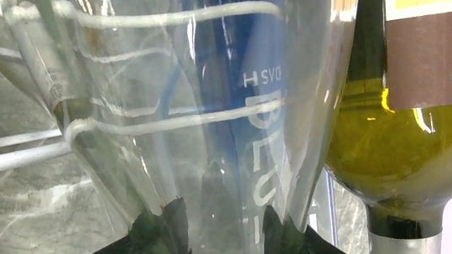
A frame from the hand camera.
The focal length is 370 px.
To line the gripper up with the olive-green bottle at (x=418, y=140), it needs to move 6.3 cm right.
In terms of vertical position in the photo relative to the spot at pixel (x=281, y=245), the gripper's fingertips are further up.
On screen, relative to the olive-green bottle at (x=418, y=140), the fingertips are lower.
